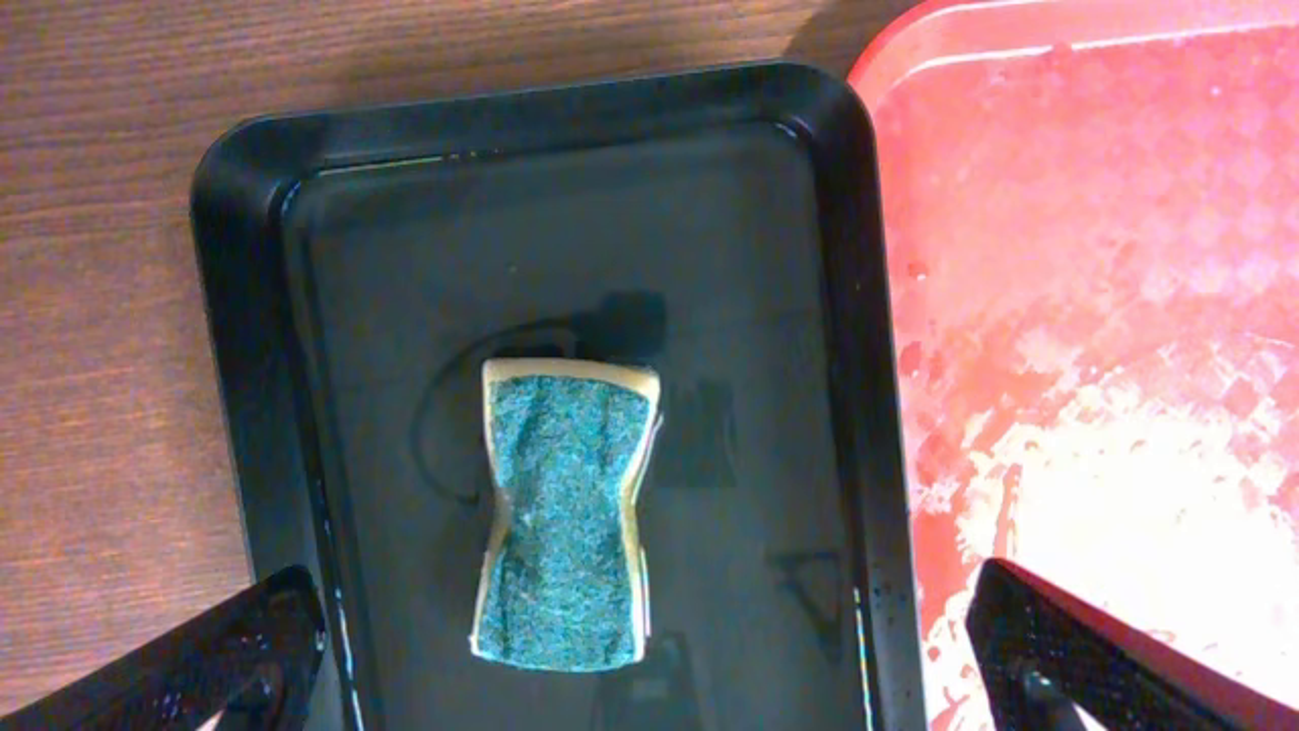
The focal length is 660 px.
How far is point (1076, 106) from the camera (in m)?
0.227
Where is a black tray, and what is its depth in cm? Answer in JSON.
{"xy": [624, 222], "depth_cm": 22.0}
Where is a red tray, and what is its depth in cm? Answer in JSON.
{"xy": [1088, 118], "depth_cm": 22.7}
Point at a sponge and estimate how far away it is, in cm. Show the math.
Location: (571, 409)
Endpoints: (558, 671), (572, 360)
Span in pixels = sqrt((572 - 558)**2 + (671 - 360)**2) = 311 px
Real span ~ 9.5 cm
Distance from the camera = focal length * real span / span in pixels = 660 * 9.5 / 311 = 20.2 cm
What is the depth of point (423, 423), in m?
0.222
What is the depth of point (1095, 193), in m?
0.229
